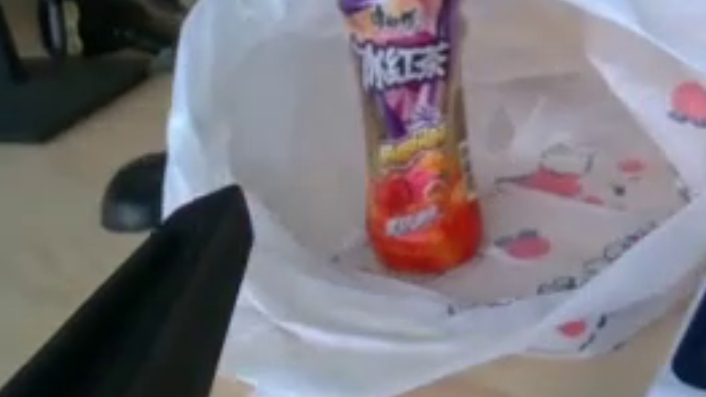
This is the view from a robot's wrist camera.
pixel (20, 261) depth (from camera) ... 0.593 meters
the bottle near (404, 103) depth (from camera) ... 0.453 meters
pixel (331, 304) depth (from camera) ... 0.443 meters
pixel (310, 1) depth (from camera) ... 0.530 meters
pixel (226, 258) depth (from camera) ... 0.117 meters
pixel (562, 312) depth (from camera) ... 0.392 meters
